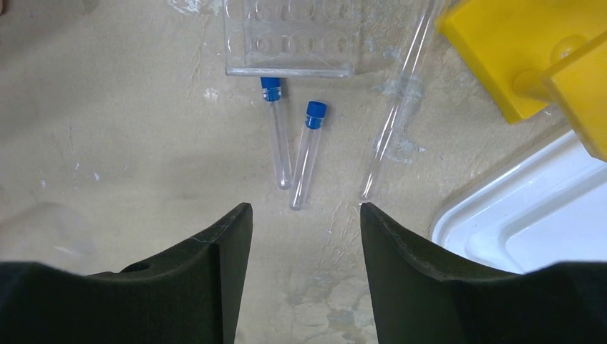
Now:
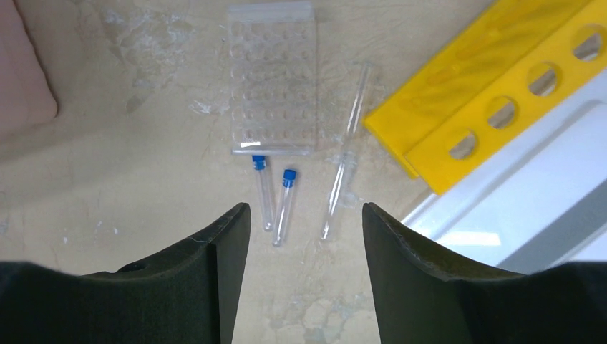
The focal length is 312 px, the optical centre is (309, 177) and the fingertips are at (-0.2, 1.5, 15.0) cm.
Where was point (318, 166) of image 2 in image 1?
[360, 98]
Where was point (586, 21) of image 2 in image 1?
out of view
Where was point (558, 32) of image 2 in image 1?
out of view
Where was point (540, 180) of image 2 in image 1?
out of view
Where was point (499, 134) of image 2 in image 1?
out of view
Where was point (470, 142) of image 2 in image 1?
out of view
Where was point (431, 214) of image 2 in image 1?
[534, 183]
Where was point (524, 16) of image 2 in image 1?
out of view
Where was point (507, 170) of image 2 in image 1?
out of view
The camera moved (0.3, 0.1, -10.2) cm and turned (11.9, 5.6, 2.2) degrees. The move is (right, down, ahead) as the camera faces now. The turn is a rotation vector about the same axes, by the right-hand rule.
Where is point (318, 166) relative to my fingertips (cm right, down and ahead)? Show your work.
In image 1: (360, 98)
Lens distortion: small
Corrected for the turn = (360, 98) rotated by (-11.9, -5.6, -2.2) degrees = (326, 164)
Shift in x = 326 - 318 = 8 px, too small to triangulate
Depth ≈ 31.9 cm
Right of the camera = (x - centre x) * depth / focal length = (318 - 309) * 31.9 / 312 = 0.9 cm
Down from the camera = (y - centre y) * depth / focal length = (166 - 177) * 31.9 / 312 = -1.1 cm
Offset = (right, down, depth) - fingertips = (0.9, -1.1, 31.9) - (-0.2, 1.5, 15.0) = (1.1, -2.6, 16.9) cm
Is that point where the fingertips would close? no
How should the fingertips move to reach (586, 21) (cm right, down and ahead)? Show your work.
In image 1: out of view, so can't triangulate
Depth ≈ 19.0 cm
Right of the camera ≈ 17.1 cm
Down from the camera ≈ -9.6 cm
Offset = (right, down, depth) - fingertips = (17.1, -9.6, 19.0) - (-0.2, 1.5, 15.0) = (17.3, -11.1, 4.0) cm
Is that point where the fingertips would close? no
